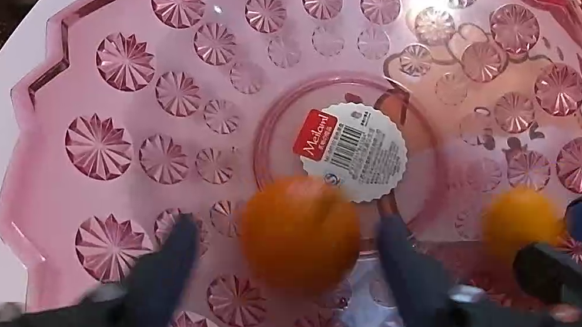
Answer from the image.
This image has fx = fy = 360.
Q1. If someone dragged the pink tray located at (174, 90) to the tangerine located at (299, 230), would that drag bring the object closer to the camera or farther from it?
A1. Closer.

Q2. To reach the pink tray located at (174, 90), does the tangerine located at (299, 230) need to go left or right, judging by the image?
A2. Left.

Q3. To put the pink tray located at (174, 90) at the tangerine located at (299, 230), which way in the frame must it move? Answer with up or down.
A3. Down.

Q4. Is the tangerine located at (299, 230) less than 0.06 m in width?
A4. Yes.

